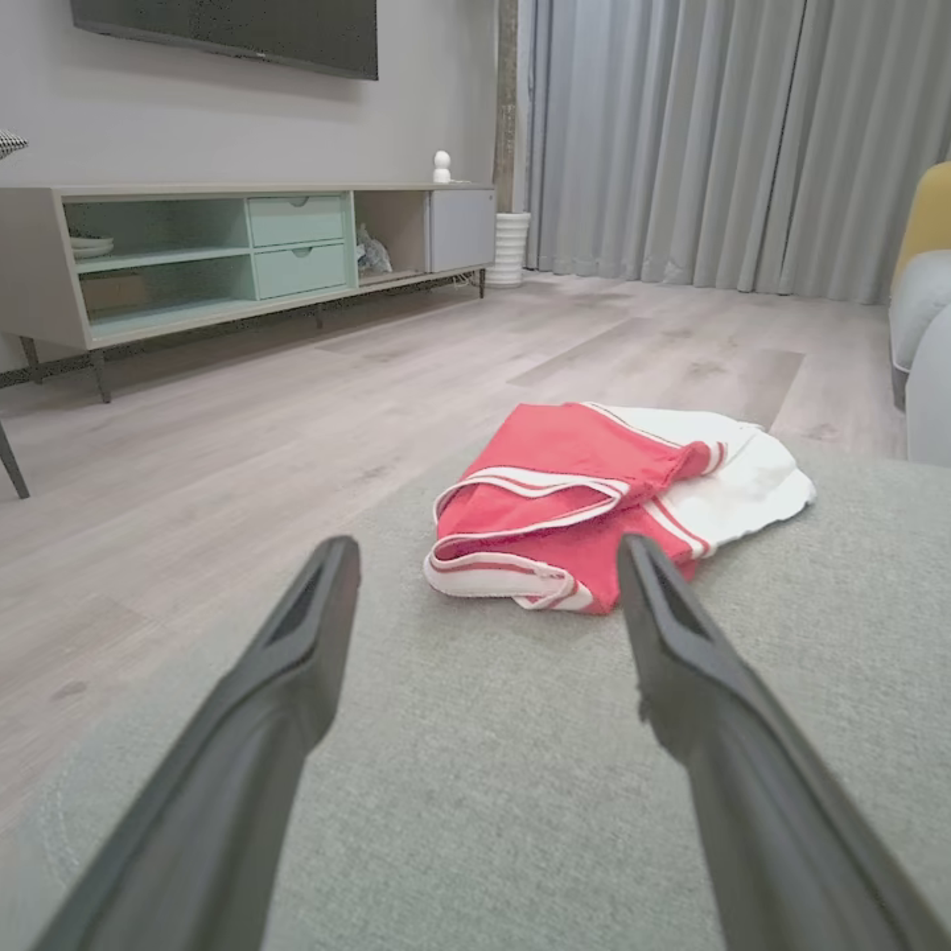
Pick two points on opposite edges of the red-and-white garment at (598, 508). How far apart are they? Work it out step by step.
True span: about 17.3 cm
Edges: (440, 497), (772, 522)
Span in the image = sqrt((772 - 440)^2 + (522 - 497)^2) = 333 px
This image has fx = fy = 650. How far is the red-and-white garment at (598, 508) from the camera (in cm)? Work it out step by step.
Depth = focal length * true span / span in the image = 650 * 17.3 / 333 = 33.8 cm
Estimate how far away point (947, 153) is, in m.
2.898
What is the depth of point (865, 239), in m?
3.174
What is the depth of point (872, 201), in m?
3.101
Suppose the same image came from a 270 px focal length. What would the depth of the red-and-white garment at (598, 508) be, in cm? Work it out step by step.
Depth = focal length * true span / span in the image = 270 * 17.3 / 333 = 14.0 cm
